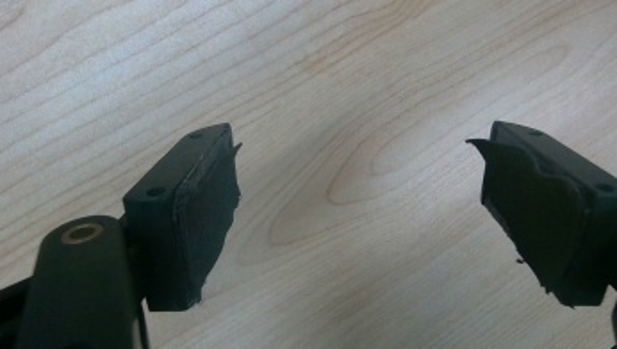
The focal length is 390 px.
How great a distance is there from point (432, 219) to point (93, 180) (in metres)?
0.138

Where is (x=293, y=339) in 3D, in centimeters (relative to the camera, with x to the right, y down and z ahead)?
(-0.6, 6.8, 16.4)

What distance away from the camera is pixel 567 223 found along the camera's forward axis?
0.237ft

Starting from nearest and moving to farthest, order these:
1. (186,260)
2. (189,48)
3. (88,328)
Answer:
(88,328)
(186,260)
(189,48)

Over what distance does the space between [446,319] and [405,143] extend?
7.9 centimetres

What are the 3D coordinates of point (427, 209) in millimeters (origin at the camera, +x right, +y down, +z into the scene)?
(51, 15, 163)

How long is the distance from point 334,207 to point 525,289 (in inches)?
3.68

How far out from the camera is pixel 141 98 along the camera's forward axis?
0.510 feet

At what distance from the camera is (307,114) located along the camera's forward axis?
159 millimetres

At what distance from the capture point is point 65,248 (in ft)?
0.234

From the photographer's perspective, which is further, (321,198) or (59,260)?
(321,198)

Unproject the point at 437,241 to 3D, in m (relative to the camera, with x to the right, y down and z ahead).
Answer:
(0.056, 0.029, 0.164)

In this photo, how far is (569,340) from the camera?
6.66 inches

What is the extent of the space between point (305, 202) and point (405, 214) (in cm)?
4.3

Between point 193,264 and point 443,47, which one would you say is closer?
point 193,264

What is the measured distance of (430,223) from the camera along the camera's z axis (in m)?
0.163

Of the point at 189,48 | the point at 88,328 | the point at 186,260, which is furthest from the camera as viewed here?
the point at 189,48

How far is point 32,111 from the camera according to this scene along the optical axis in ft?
0.505

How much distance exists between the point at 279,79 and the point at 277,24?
2.2 cm

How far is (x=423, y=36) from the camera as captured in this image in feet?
0.520

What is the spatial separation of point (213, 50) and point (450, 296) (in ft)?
0.469

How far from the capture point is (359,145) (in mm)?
160

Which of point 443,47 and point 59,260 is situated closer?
point 59,260
